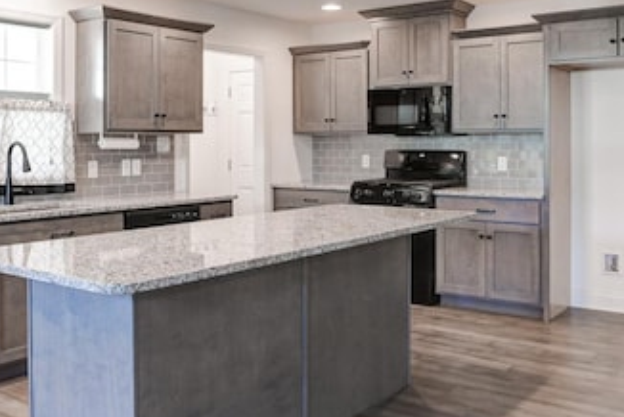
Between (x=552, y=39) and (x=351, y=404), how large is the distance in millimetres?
3008

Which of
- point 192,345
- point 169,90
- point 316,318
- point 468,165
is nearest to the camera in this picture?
point 192,345

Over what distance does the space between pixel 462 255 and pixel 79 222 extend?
282 cm

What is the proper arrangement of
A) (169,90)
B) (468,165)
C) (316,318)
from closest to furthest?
1. (316,318)
2. (169,90)
3. (468,165)

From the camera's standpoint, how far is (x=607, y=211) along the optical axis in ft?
18.1

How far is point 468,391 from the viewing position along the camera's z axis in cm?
379

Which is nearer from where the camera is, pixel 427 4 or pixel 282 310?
pixel 282 310

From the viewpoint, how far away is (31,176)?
4.39 m

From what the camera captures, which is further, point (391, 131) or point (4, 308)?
point (391, 131)

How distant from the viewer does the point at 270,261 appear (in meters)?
2.48

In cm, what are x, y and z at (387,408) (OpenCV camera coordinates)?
(35, 94, 356)

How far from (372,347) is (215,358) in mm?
1102

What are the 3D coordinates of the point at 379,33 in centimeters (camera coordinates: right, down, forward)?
(57, -147, 602)

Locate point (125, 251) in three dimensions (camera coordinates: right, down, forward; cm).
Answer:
(-65, 15, 255)

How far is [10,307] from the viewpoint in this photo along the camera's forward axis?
3.84 m

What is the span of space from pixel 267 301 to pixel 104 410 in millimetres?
725

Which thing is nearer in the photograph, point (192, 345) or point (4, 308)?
point (192, 345)

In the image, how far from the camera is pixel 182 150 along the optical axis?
18.0 feet

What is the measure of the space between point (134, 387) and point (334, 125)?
4403mm

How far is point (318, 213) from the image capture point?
376 cm

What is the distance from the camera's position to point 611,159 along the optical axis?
5463 millimetres

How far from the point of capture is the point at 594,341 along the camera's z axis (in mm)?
4728

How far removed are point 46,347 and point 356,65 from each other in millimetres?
4290
